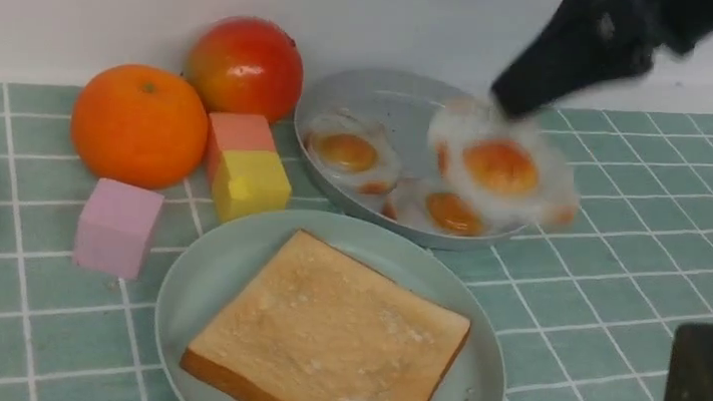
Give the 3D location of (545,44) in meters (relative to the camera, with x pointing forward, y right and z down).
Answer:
(0.419, 0.088, -0.073)

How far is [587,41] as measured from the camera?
408mm

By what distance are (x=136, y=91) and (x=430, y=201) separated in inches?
8.20

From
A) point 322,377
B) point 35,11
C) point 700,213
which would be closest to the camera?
point 322,377

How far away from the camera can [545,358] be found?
56.8 cm

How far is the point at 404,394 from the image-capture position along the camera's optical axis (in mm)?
448

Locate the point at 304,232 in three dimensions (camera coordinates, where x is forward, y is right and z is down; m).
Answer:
(0.516, -0.029, 0.018)

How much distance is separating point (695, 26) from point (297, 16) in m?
0.32

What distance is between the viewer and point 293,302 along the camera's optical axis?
47.7 centimetres

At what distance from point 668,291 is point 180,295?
36.3 cm

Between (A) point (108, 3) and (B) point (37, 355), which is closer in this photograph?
(B) point (37, 355)

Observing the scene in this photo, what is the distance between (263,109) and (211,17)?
80mm

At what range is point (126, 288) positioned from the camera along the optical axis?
49.7cm

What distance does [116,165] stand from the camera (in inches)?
20.83

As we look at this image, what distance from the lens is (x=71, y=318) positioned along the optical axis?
47.7cm

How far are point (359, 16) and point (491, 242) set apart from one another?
0.19 metres

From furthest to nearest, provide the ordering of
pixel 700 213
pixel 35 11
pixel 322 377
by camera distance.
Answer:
pixel 700 213, pixel 35 11, pixel 322 377

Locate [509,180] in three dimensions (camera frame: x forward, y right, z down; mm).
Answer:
(438, 75, -10)

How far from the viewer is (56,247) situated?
50.7cm

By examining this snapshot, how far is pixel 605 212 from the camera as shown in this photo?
719mm

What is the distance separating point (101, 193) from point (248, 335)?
0.373 feet
